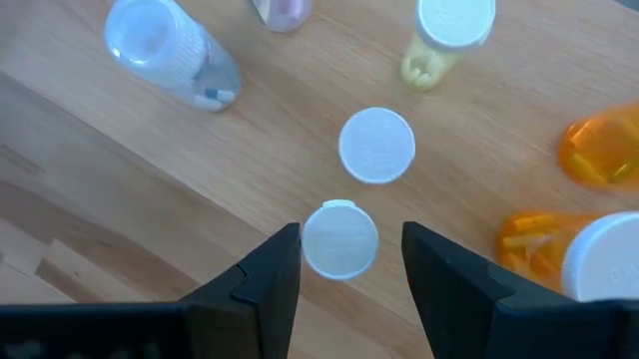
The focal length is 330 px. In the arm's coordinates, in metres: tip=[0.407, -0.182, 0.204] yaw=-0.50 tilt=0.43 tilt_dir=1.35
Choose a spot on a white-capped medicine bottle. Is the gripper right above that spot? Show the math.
White-capped medicine bottle: pixel (339, 239)
Going straight down, the gripper lands at: (357, 235)
Error right in the image ≈ -0.004 m
Error up in the image ≈ 0.003 m
Image right, in the arm's axes = (cos(yaw), sin(yaw)) = (cos(-0.50), sin(-0.50)) = (0.878, -0.479)
Image up, in the arm's axes = (-sin(yaw), cos(yaw)) = (0.479, 0.878)
Move = error right × image right + error up × image up = -0.004 × (0.878, -0.479) + 0.003 × (0.479, 0.878) = (-0.002, 0.005) m
Goal = tip + move = (0.407, -0.182) + (-0.002, 0.005) = (0.405, -0.177) m
Distance to move = √((-0.002)² + 0.005²) = 0.005 m
Lined up (within 0.02 m)? 0.005 < 0.02, so yes
